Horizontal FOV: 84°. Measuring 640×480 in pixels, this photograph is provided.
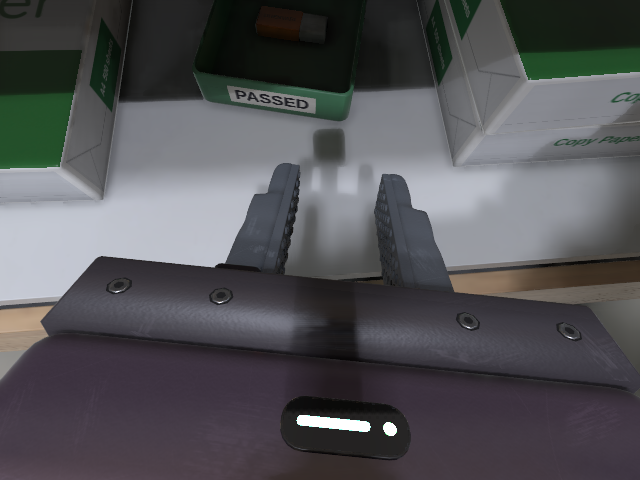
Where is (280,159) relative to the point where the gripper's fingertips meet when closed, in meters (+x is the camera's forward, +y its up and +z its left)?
(0.125, 0.042, 0.040)

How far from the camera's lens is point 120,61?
0.303m

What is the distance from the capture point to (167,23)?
12.85 inches

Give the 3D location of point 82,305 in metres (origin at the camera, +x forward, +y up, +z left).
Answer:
(0.067, -0.012, 0.045)

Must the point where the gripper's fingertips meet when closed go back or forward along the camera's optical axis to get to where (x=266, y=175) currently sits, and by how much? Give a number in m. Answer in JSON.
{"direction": "forward", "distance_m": 0.121}

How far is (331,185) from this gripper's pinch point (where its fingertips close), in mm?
122

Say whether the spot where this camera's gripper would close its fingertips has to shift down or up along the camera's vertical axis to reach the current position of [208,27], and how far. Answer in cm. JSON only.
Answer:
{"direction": "up", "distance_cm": 14.6}

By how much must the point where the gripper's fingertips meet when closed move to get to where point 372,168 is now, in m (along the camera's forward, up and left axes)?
(0.126, 0.034, -0.034)

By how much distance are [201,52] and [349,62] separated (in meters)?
0.125

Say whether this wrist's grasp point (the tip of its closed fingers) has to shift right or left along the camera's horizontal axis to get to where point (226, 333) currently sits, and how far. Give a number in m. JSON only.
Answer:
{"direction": "left", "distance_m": 0.026}

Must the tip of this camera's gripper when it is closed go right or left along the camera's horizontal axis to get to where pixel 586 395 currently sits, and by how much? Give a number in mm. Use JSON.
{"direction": "right", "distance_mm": 37}

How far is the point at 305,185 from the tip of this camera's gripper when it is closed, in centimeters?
12.2

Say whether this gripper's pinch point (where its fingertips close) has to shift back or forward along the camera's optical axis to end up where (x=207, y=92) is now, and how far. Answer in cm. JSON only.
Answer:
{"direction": "forward", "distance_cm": 12.5}

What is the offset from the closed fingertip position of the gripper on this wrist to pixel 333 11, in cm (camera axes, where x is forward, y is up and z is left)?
(17.1, 19.1, -0.4)

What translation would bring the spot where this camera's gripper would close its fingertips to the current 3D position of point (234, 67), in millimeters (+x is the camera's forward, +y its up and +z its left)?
(148, 127, 83)

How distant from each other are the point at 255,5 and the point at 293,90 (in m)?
0.129

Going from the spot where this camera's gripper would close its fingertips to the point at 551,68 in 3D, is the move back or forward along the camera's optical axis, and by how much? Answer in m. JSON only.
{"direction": "forward", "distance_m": 0.031}

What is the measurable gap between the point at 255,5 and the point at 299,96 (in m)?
0.131

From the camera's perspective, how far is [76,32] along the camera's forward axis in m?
0.255

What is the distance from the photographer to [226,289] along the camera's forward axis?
74 mm
